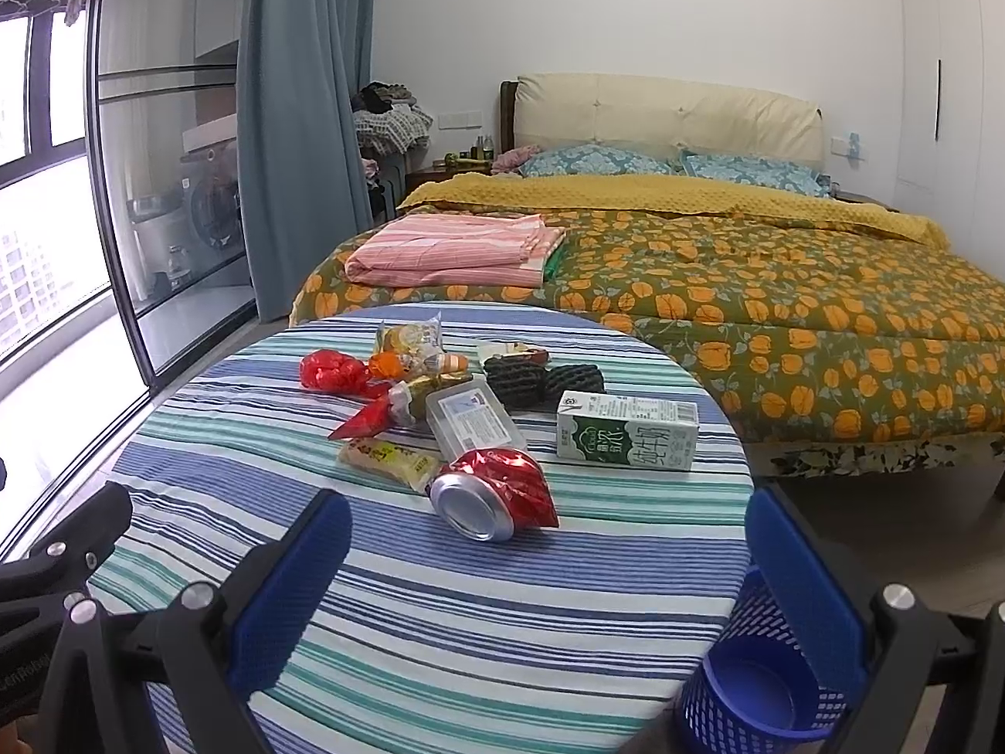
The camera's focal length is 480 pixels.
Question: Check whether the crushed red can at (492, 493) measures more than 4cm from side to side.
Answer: yes

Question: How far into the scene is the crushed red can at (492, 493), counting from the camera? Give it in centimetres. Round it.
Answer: Roughly 30cm from the viewpoint.

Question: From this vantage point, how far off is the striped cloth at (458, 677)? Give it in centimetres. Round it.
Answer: 23cm.

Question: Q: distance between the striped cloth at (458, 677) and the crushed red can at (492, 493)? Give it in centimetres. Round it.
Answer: Straight line: 12cm.

